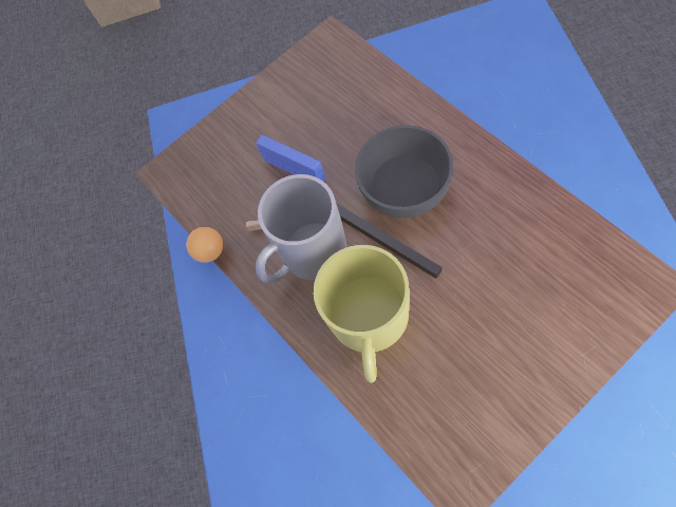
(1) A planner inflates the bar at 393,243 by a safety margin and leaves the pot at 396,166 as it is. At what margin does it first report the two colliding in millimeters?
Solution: About 18 mm
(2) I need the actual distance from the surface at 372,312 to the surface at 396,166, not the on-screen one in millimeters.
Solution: About 191 mm
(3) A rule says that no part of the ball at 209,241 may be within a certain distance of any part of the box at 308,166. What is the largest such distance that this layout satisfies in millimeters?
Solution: About 117 mm
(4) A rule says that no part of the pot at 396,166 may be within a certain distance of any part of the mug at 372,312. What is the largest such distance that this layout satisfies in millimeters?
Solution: About 64 mm
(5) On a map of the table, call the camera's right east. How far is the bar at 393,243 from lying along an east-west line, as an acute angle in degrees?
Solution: About 37 deg
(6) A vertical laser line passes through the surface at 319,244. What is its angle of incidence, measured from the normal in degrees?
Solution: About 90 deg
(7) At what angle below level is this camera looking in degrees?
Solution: About 65 deg
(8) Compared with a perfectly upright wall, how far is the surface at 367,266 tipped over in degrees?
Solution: About 2 deg
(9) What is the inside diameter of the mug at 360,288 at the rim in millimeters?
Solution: About 89 mm
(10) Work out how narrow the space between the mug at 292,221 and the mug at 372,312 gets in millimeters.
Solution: About 14 mm
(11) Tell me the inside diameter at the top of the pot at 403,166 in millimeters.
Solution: About 106 mm
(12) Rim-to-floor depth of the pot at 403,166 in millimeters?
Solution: About 42 mm
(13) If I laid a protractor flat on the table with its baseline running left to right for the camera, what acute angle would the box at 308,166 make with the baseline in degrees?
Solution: About 32 deg
